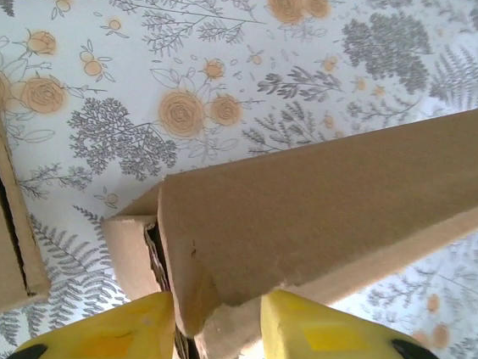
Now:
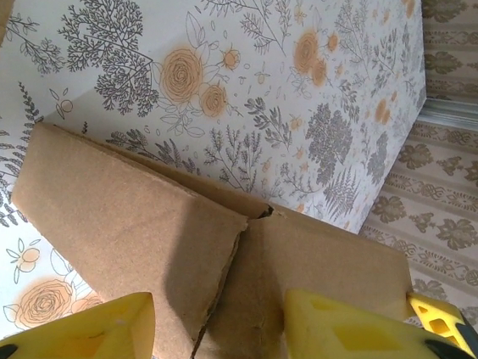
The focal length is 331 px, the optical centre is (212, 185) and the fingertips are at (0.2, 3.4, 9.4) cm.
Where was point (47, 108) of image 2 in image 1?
[100, 209]
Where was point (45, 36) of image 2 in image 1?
[68, 166]
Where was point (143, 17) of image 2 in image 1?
[121, 101]
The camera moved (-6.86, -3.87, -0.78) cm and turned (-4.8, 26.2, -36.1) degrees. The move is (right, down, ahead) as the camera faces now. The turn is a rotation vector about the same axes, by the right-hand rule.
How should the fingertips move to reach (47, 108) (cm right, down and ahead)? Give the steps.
In image 1: (100, 209)
Lens distortion: small
Corrected for the turn = (100, 209) rotated by (4.8, -26.2, 36.1) degrees = (-86, 34)
Shift in x = -86 − 47 = -133 px
Pixels from centre = -86 − 212 = -298 px
Depth = (focal length × move right − pixels from centre × move ahead) ÷ shift = (331 × (-6.86) − (-298) × (-0.78)) ÷ (-133) = (-2270.66 − 232.44) ÷ (-133) = -2503.1 ÷ (-133) = 18.8 cm
Right of the camera = (x − centre x) × depth ÷ focal length = (47 − 212) × 18.8 ÷ 331 = -9.4 cm
Down from the camera = (y − centre y) × depth ÷ focal length = (108 − 185) × 18.8 ÷ 331 = -4.4 cm
Offset = (right, down, depth) − fingertips = (-9.4, -4.4, 18.8) − (0.2, 3.4, 9.4) = (-9.6, -7.8, 9.4) cm
Would the fingertips close on that exact spot? no
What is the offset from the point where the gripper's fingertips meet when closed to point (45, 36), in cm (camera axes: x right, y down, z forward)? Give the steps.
In image 1: (68, 166)
Lens distortion: small
Corrected for the turn = (68, 166) rotated by (4.8, -26.2, 36.1) degrees = (-97, -47)
Shift in x = -97 − 45 = -142 px
Pixels from centre = -97 − 212 = -309 px
Depth = (focal length × move right − pixels from centre × move ahead) ÷ shift = (331 × (-6.86) − (-309) × (-0.78)) ÷ (-142) = (-2270.66 − 241.02) ÷ (-142) = -2511.68 ÷ (-142) = 17.7 cm
Right of the camera = (x − centre x) × depth ÷ focal length = (45 − 212) × 17.7 ÷ 331 = -8.9 cm
Down from the camera = (y − centre y) × depth ÷ focal length = (36 − 185) × 17.7 ÷ 331 = -8.0 cm
Offset = (right, down, depth) − fingertips = (-8.9, -8.0, 17.7) − (0.2, 3.4, 9.4) = (-9.1, -11.4, 8.3) cm
Would the fingertips close on that exact spot? no
